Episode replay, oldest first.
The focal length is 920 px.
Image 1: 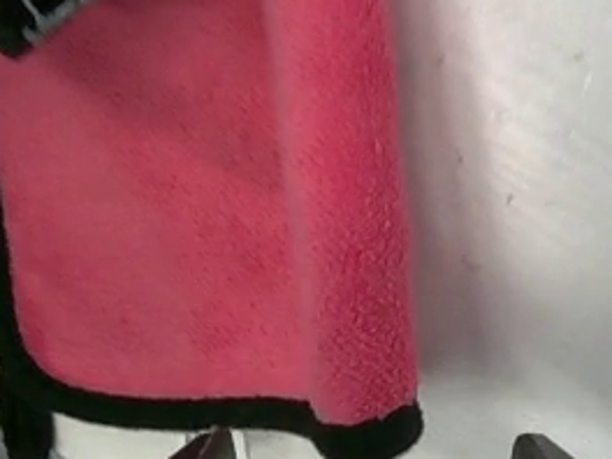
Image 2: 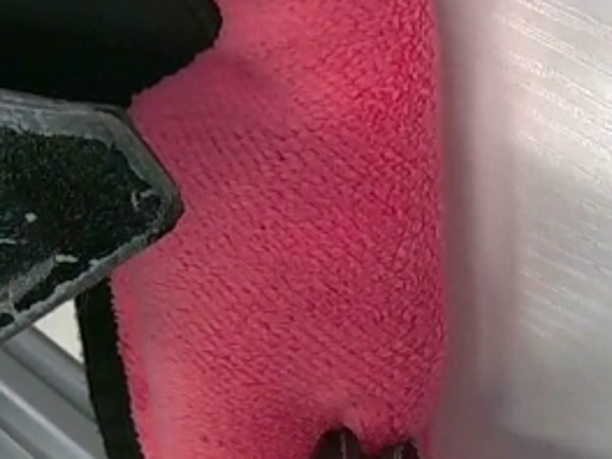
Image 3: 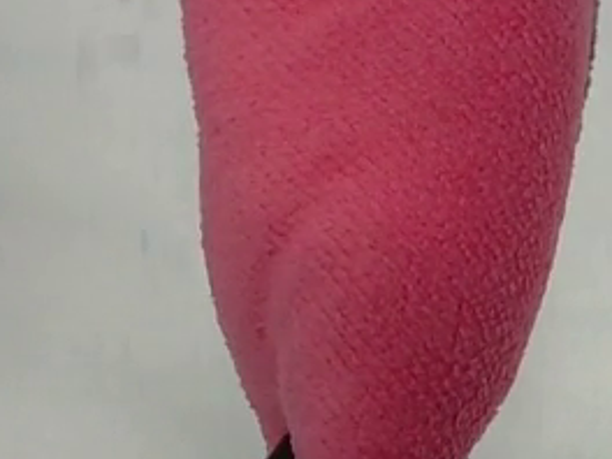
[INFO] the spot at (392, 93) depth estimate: 0.119 m.
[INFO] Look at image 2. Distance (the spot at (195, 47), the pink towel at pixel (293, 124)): 0.018 m.
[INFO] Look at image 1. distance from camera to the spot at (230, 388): 0.221 m.
